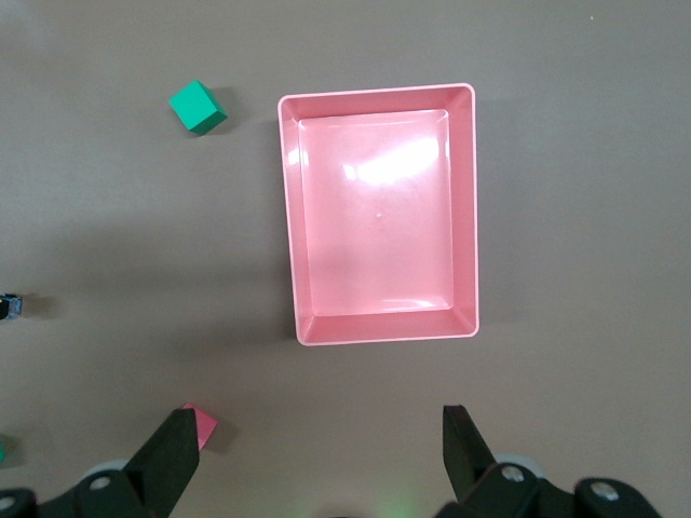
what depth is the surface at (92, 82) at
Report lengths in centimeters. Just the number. 60.5
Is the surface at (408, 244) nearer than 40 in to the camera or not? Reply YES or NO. YES
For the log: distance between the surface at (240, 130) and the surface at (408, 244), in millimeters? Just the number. 302
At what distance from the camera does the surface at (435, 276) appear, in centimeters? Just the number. 63.9
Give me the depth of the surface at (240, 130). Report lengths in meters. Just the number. 0.613
